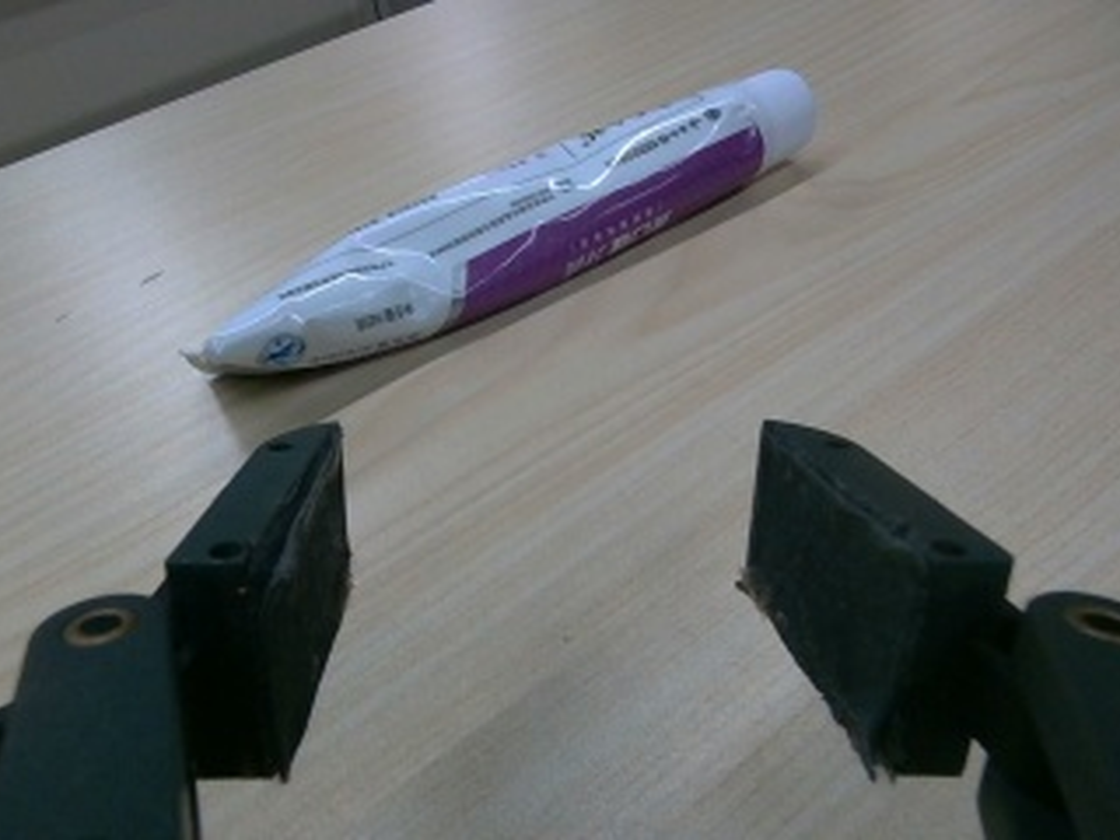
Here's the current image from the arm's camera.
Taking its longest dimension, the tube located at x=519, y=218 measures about nineteen centimetres.
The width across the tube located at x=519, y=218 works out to four centimetres.
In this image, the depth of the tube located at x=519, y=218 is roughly twenty centimetres.
